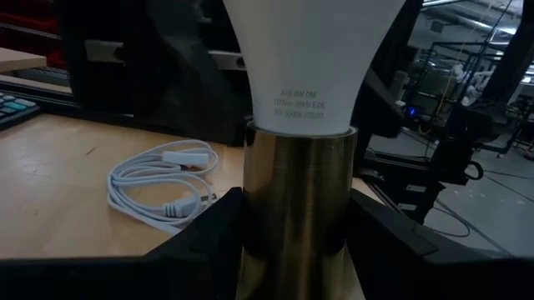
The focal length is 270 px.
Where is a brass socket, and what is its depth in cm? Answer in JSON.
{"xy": [297, 166], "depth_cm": 7.7}
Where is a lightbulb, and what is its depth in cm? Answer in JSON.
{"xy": [310, 40], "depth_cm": 6.9}
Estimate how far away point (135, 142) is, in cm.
40.6
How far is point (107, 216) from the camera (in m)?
0.246
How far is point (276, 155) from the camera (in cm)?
7.7
